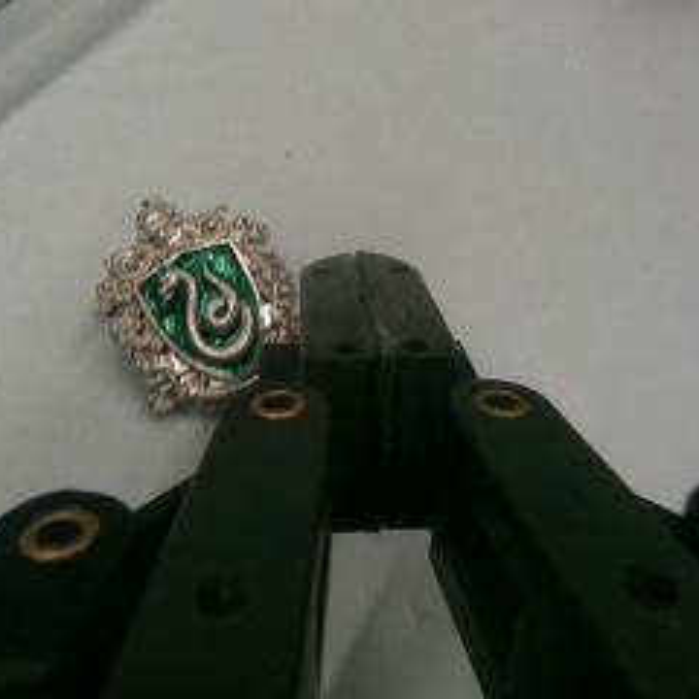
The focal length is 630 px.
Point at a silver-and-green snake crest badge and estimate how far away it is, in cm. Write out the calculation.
Location: (199, 301)
Edges: (118, 340), (272, 251)
Apparent size = sqrt((272 - 118)^2 + (340 - 251)^2) = 178 px
Real size ≈ 3.0 cm
Distance = focal length * real size / apparent size = 630 * 3.0 / 178 = 10.6 cm
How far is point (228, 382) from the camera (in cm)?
10.8
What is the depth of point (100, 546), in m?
0.059
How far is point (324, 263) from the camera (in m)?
0.111
